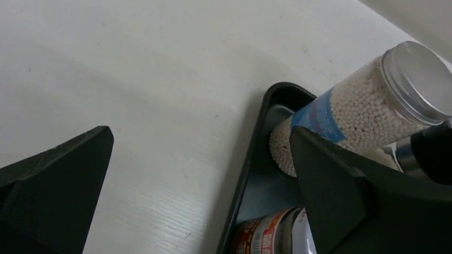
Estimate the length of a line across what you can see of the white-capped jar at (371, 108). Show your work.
Physical size ≈ 15.4 cm
Edges: (275, 159), (447, 69)
Apparent size = √((447 - 275)² + (159 - 69)²) = 194 px
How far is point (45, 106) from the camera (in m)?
0.24
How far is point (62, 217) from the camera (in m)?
0.10
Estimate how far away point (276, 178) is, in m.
0.29
